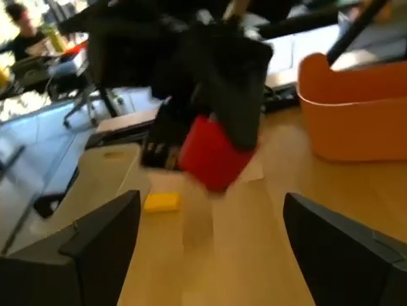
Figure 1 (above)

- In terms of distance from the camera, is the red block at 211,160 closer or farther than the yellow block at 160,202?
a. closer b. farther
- a
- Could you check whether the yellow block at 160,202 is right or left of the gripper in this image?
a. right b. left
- b
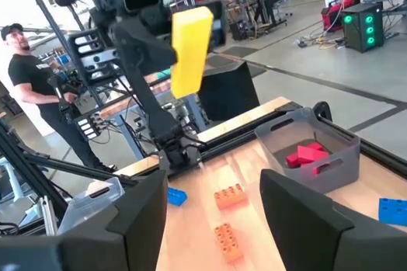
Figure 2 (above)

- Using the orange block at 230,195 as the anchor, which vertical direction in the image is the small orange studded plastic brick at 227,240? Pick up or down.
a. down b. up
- a
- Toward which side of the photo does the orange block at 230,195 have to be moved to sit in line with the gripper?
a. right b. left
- b
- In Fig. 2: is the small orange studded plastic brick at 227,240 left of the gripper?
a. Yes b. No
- b
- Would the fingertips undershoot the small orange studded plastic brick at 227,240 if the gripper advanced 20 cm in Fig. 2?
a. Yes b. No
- a
